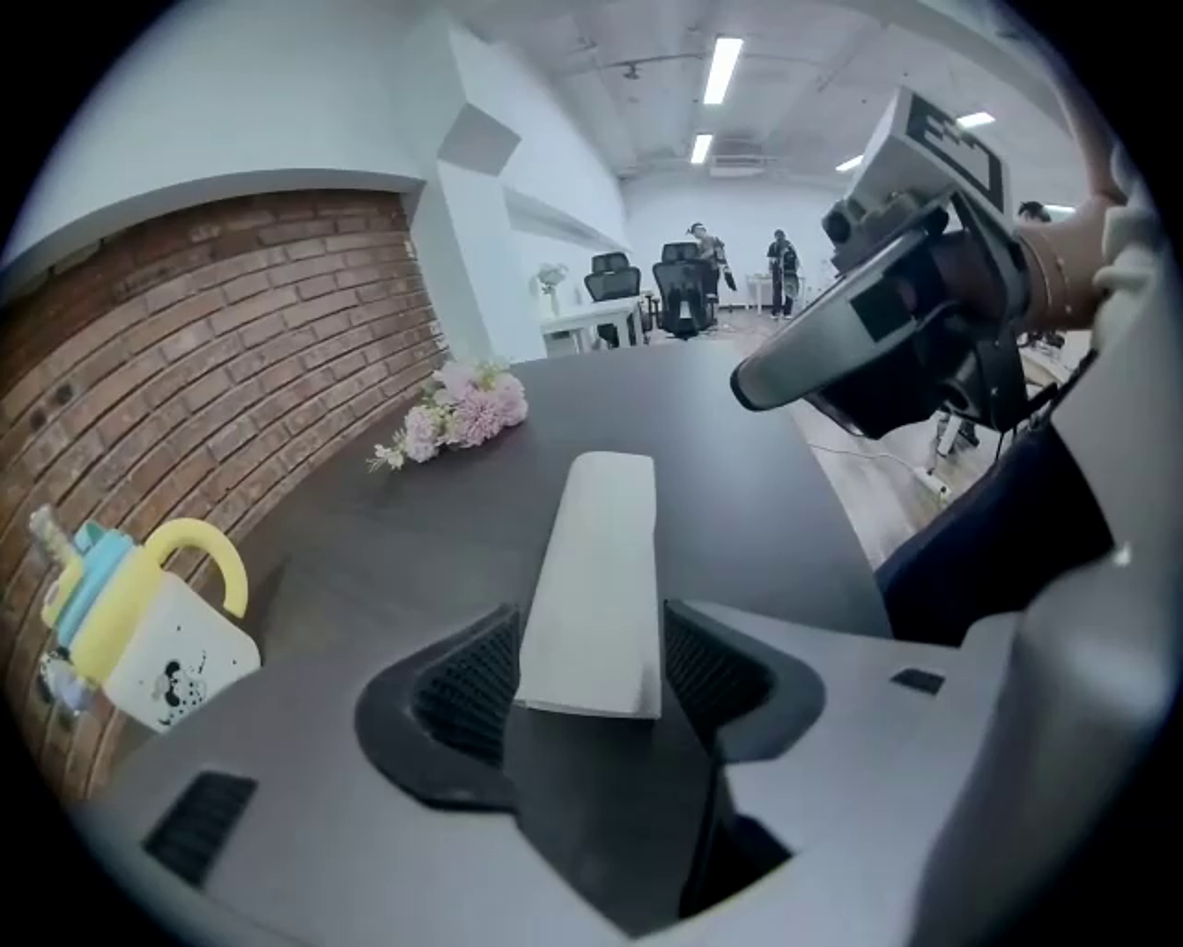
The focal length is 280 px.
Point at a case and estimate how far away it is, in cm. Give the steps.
Position in the image: (601, 553)
Edges: (536, 585), (657, 585)
Size in the image = 657 − 536 = 121 px
Physical size ≈ 5.9 cm
Depth = focal length × physical size ÷ size in the image = 280 × 5.9 ÷ 121 = 13.7 cm
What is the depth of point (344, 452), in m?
0.457
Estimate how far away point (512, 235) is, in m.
0.976
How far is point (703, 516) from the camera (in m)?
0.182
